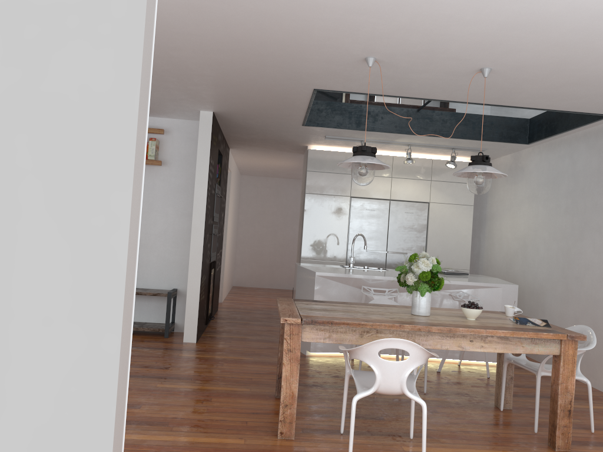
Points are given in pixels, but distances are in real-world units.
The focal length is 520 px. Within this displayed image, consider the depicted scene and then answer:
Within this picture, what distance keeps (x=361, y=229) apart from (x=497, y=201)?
1908 mm

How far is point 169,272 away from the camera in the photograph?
242 inches

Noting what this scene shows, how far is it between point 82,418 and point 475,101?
13.8 ft

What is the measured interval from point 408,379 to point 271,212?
8.83 m

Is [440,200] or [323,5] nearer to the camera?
[323,5]

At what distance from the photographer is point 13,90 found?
122 cm

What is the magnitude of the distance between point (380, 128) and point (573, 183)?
2140 mm

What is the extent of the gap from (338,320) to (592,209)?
334 cm

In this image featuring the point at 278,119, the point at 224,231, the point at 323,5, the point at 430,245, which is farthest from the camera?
the point at 224,231

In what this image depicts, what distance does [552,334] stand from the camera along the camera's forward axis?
322 cm

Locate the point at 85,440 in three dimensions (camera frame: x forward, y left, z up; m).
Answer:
(1.22, 0.51, -0.50)

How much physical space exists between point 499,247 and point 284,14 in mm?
5118

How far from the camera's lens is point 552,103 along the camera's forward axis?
446 centimetres

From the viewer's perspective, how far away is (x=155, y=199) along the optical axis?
20.2 feet

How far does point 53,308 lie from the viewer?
1222mm

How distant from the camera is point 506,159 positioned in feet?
23.1

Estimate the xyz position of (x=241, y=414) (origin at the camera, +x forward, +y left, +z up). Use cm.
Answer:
(351, 40, -127)

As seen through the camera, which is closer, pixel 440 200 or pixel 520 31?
pixel 520 31

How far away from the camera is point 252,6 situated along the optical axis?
117 inches

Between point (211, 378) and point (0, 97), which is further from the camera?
point (211, 378)

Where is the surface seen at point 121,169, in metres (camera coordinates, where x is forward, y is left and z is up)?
(1.24, 0.43, 0.13)

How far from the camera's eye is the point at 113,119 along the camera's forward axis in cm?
124

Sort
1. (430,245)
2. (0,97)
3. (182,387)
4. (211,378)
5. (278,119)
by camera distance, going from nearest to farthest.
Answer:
(0,97)
(182,387)
(211,378)
(278,119)
(430,245)
